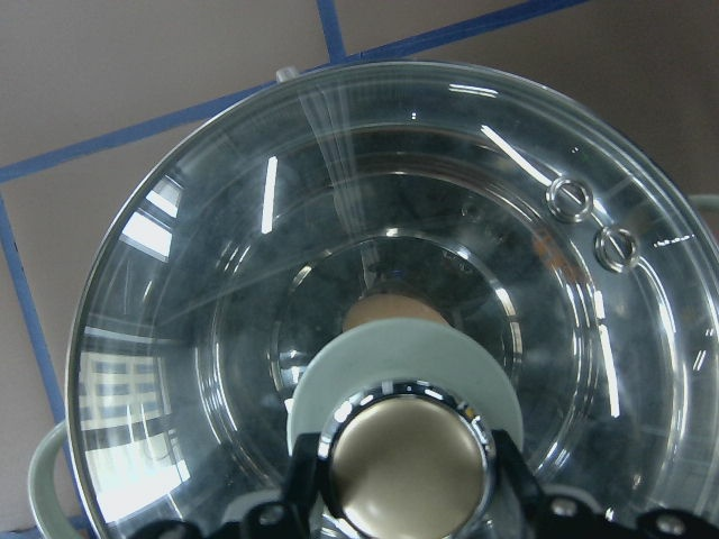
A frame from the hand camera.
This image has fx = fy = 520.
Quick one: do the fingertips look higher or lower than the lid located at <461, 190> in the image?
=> Lower.
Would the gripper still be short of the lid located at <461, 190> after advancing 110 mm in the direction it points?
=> No.
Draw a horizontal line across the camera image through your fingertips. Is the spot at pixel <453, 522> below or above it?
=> Below.
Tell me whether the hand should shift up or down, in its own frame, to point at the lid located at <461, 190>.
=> Up.
